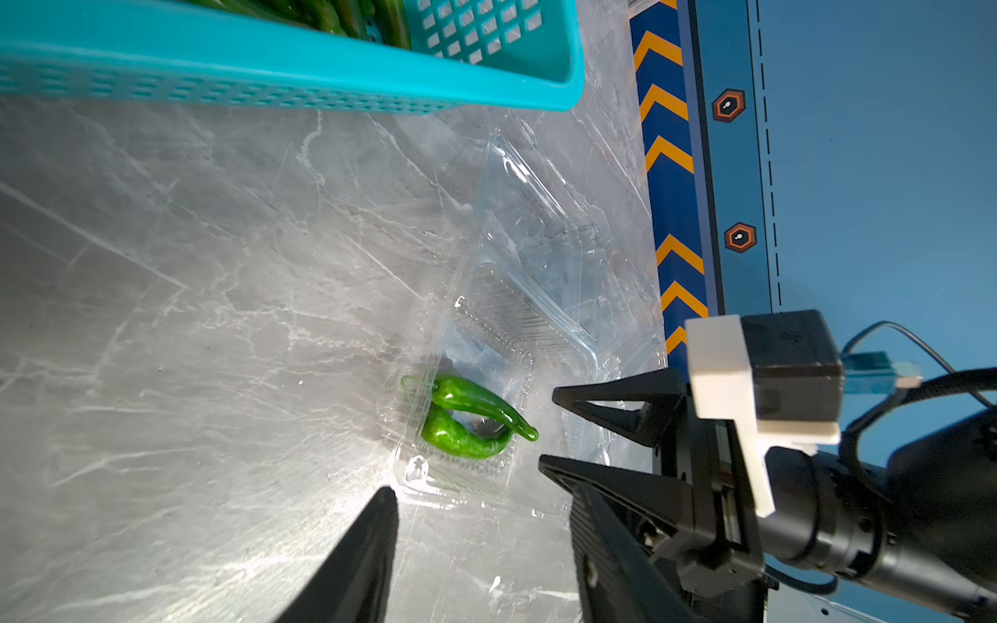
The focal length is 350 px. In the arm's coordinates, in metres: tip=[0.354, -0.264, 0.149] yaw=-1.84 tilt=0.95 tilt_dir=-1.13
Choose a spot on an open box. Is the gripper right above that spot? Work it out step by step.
Open box: pixel (540, 302)
Spot straight below the gripper: (308, 425)
Offset right in the image ≈ 0.208 m
Offset up in the image ≈ 0.076 m
Image right, in the arm's axes = (cos(yaw), sin(yaw)) = (cos(-1.84), sin(-1.84)) = (-0.266, -0.964)
Image up, in the arm's axes = (-sin(yaw), cos(yaw)) = (0.964, -0.266)
Move = offset right * image right + offset up * image up = 0.208 * (-0.266, -0.964) + 0.076 * (0.964, -0.266) = (0.018, -0.221) m
Goal = tip + move = (0.354, -0.264) + (0.018, -0.221) = (0.372, -0.485) m
Length of the move = sqrt(0.018^2 + (-0.221)^2) = 0.222 m
Lined up (within 0.02 m)? 0.222 >= 0.02, so no
